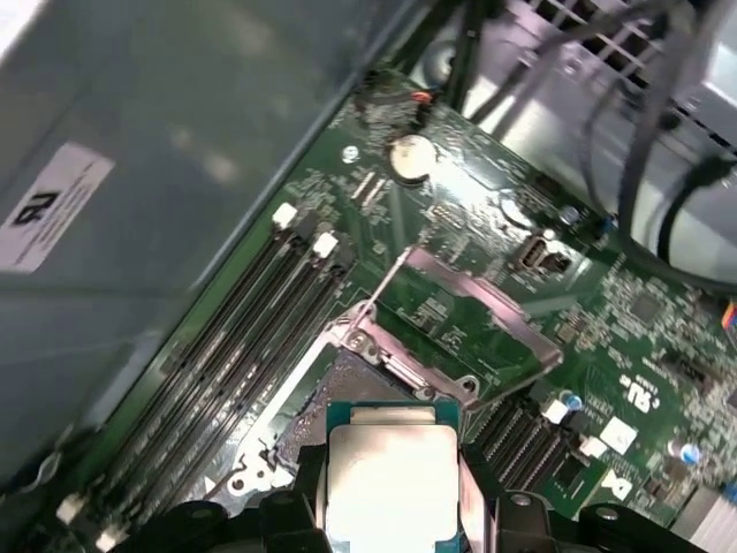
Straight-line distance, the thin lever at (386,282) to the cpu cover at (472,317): four centimetres.
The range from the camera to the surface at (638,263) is nineteen centimetres.
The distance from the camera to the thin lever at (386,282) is twenty centimetres.
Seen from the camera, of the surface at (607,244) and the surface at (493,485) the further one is the surface at (607,244).
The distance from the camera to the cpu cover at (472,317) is twenty centimetres.
